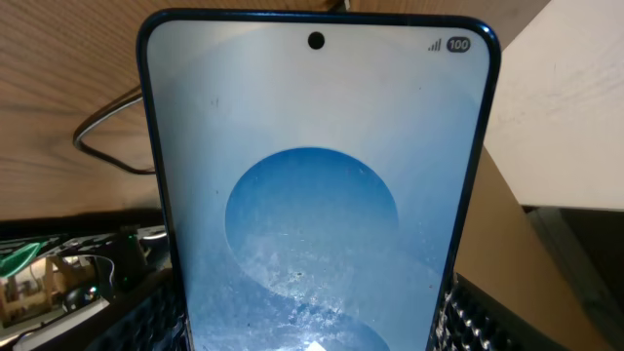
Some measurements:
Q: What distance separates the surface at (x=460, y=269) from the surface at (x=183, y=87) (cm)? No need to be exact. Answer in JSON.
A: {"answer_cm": 97}
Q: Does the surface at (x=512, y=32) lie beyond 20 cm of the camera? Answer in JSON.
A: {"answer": true}
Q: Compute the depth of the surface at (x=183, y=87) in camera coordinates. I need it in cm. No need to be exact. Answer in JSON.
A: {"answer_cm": 7}
